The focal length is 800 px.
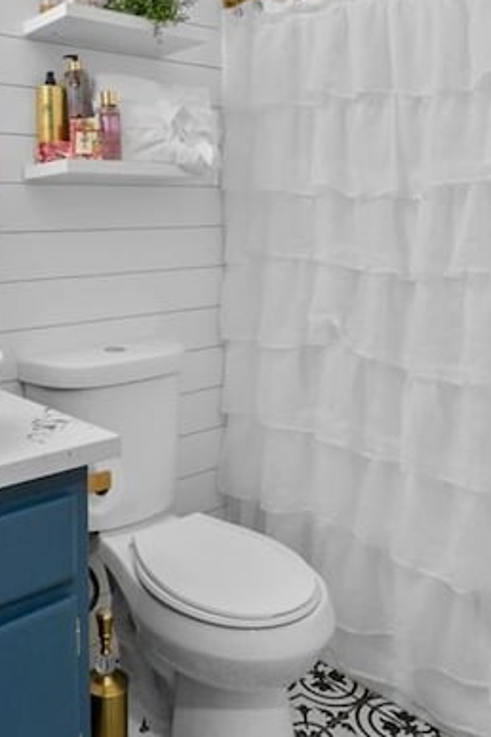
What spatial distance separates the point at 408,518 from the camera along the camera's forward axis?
2171 mm

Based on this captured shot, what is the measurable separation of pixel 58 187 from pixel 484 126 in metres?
1.04

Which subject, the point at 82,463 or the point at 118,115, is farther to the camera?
the point at 118,115

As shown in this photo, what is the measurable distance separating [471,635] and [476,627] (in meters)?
0.02

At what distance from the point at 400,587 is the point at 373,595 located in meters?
0.13

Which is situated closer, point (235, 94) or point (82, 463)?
point (82, 463)

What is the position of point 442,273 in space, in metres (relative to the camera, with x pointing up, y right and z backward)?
(0.25, 0.46, -2.00)

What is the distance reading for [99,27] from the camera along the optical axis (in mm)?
1837

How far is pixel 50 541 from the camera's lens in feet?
4.79

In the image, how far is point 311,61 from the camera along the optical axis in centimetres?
214

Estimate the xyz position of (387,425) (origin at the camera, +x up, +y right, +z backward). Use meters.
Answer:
(-0.12, 0.34, -2.19)

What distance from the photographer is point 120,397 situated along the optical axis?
200cm

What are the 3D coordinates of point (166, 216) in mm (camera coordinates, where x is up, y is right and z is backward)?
(451, -231, -2301)

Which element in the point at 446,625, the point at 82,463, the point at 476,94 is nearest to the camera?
the point at 82,463

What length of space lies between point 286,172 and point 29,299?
820 millimetres

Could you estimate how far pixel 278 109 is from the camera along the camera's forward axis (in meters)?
2.25

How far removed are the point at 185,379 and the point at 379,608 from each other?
0.76 meters

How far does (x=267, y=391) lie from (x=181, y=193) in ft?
2.04

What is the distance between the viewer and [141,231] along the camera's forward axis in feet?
7.34

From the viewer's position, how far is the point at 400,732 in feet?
7.25

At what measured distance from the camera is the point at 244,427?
8.31ft

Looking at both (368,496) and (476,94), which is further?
(368,496)

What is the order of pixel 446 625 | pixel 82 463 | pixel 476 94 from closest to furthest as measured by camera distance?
1. pixel 82 463
2. pixel 476 94
3. pixel 446 625
